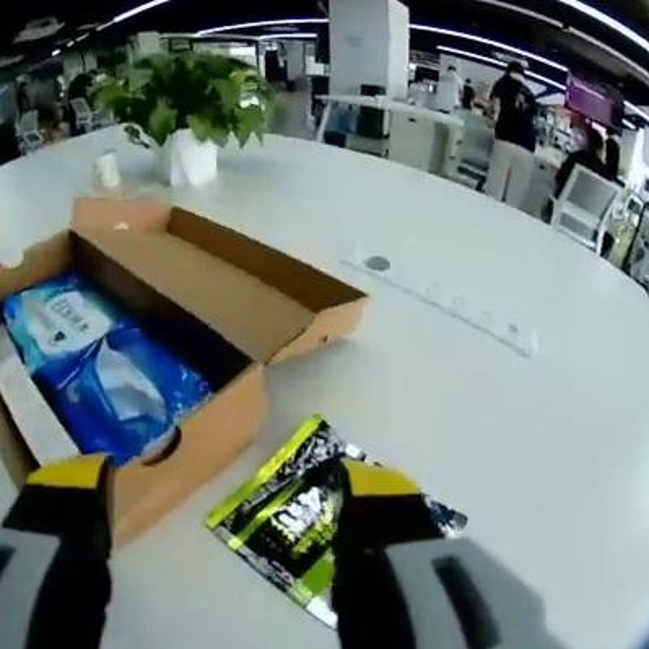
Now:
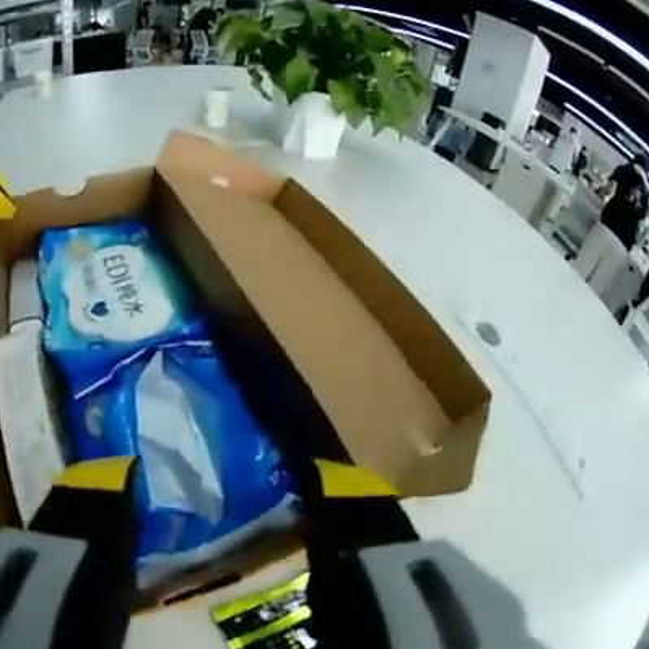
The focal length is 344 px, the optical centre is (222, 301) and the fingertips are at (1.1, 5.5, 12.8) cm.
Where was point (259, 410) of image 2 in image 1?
[181, 354]
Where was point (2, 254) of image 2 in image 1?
out of view
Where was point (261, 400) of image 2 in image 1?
[182, 348]
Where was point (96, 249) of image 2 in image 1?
[45, 301]
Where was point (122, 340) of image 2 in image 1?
[80, 347]
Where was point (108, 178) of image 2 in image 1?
[38, 246]
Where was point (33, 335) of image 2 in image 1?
[18, 362]
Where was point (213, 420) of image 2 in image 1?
[151, 366]
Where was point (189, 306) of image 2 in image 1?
[121, 314]
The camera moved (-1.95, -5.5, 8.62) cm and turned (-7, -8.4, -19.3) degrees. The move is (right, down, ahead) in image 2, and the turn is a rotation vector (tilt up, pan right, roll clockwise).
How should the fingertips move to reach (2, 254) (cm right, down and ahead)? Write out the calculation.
Same point in image 1: out of view, so can't triangulate
Estimated depth ≈ 25.3 cm
Right of the camera ≈ -19.2 cm
Down from the camera ≈ -4.1 cm
Offset = (right, down, depth) - fingertips = (-19.2, -4.1, 25.3) - (1.1, 5.5, 12.8) = (-20.3, -9.6, 12.5) cm
Between the fingers? no
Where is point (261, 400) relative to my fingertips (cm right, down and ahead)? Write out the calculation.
Same point in image 1: (182, 348)
Lens distortion: small
With the camera's turn undone = (182, 348) rotated by (7, 8.4, 19.3) degrees = (226, 299)
Disparity in y = 299 - 400 = -101 px
Pixels from centre = 299 - 301 = -2 px
Depth = (focal length × move down - pixels from centre × move ahead) / disparity = (344 × (-5.5) - (-2) × 8.62) / (-101) = (-1892 - (-17.24)) / (-101) = -1874.76 / (-101) = 18.6 cm
Right of the camera ≈ 2.1 cm
Down from the camera ≈ 5.5 cm
Offset = (right, down, depth) - fingertips = (2.1, 5.5, 18.6) - (1.1, 5.5, 12.8) = (1.0, 0.0, 5.8) cm
Between the fingers? no
